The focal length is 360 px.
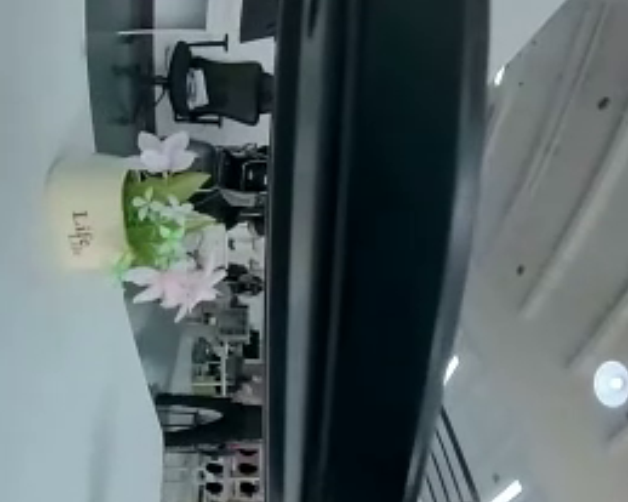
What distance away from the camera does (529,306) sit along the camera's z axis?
17.866 ft

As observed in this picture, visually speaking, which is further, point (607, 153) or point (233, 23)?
point (607, 153)

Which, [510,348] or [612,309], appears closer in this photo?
[612,309]

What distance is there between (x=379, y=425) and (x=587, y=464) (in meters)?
5.707

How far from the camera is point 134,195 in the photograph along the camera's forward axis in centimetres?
32.5

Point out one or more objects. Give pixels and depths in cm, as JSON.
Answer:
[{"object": "keyboard", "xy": [357, 190], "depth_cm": 6.1}]

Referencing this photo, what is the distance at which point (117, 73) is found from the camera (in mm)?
2132

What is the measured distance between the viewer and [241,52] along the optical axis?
8.611 feet

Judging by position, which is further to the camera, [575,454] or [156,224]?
[575,454]

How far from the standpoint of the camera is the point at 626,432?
3356 millimetres

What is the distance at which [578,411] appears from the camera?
4.111 metres

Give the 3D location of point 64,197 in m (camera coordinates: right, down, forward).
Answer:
(-0.225, -0.057, 0.301)

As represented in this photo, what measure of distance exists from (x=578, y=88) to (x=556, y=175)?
4.425ft

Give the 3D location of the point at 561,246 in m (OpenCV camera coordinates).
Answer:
(3.666, -0.211, 4.941)

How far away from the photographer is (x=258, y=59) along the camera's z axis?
268.0 centimetres

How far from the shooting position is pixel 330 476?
56 mm

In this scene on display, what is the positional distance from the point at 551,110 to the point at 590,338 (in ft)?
11.505

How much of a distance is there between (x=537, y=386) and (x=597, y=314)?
1.410 metres
